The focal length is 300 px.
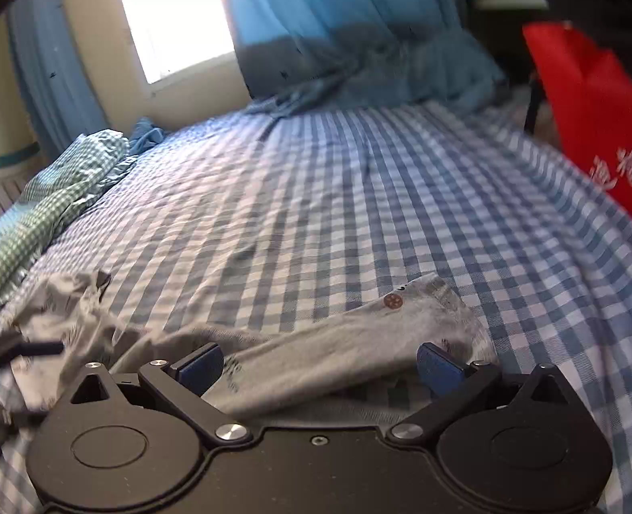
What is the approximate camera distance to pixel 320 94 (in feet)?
2.841

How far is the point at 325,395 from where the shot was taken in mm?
192

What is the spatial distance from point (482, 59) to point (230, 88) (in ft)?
3.317

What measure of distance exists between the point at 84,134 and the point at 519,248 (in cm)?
173.4

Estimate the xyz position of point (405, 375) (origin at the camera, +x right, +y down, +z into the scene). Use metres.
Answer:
(0.064, 0.084, 0.196)

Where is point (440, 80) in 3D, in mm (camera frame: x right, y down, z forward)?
(389, -563, 771)

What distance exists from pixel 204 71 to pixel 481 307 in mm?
1385

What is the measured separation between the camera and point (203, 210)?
48.3 cm

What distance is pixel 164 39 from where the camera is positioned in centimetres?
102.2

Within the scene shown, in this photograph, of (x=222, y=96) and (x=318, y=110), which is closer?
(x=318, y=110)

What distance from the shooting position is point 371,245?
1.052 feet

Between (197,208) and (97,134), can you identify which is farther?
(97,134)

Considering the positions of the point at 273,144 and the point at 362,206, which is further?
the point at 273,144

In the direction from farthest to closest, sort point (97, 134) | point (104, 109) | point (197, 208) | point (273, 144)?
point (104, 109) > point (97, 134) > point (273, 144) > point (197, 208)

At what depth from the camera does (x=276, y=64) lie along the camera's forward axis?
1.088 m

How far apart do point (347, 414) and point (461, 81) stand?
3.073ft

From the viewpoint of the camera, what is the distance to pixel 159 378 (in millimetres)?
75

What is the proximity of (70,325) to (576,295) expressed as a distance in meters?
0.608

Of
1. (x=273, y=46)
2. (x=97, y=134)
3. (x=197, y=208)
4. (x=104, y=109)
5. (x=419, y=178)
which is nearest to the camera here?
(x=419, y=178)

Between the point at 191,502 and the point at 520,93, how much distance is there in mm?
919

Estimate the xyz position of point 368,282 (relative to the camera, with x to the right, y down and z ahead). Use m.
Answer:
(0.049, 0.023, 0.279)

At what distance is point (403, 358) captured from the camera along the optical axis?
192 mm

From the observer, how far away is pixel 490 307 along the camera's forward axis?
225mm
